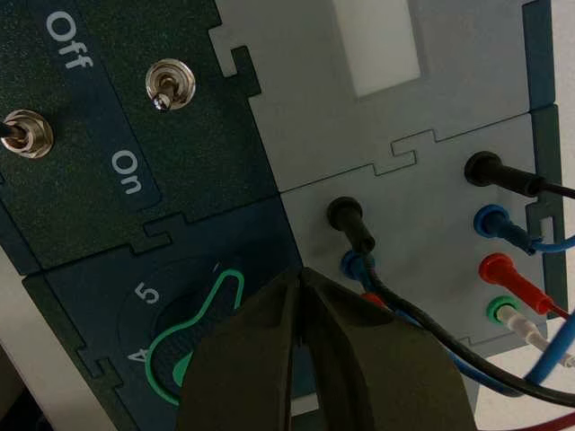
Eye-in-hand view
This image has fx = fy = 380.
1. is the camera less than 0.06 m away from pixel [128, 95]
No
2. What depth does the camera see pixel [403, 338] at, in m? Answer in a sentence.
Seen from the camera, pixel [403, 338] lies at a depth of 0.082 m.
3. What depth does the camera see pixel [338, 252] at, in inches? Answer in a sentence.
Seen from the camera, pixel [338, 252] lies at a depth of 6.2 in.
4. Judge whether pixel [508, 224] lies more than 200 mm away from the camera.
No
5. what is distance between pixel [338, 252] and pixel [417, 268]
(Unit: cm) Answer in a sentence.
The distance from pixel [338, 252] to pixel [417, 268] is 3.5 cm.
